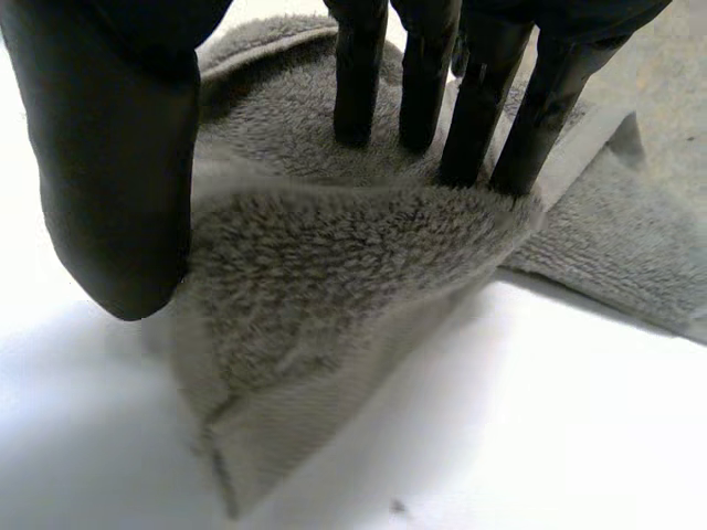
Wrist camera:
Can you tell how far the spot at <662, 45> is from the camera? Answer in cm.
63cm
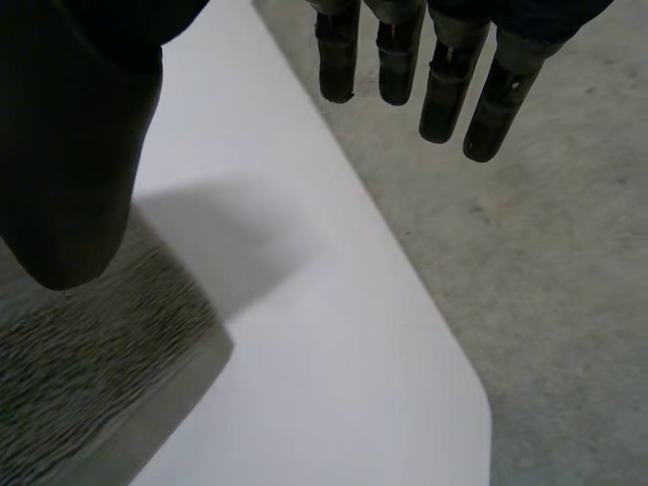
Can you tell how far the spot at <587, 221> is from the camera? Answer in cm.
44cm
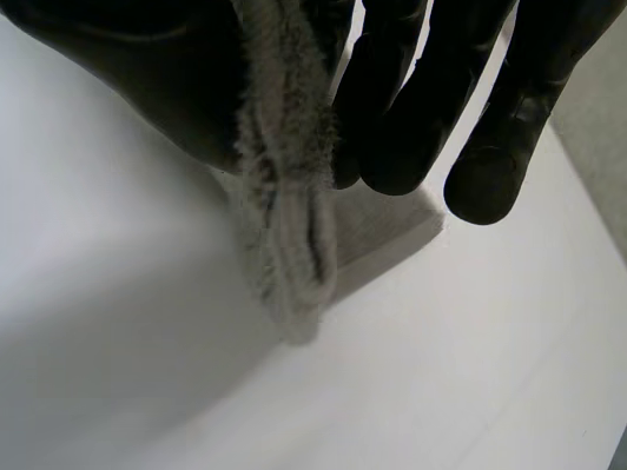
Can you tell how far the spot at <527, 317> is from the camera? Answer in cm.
44cm
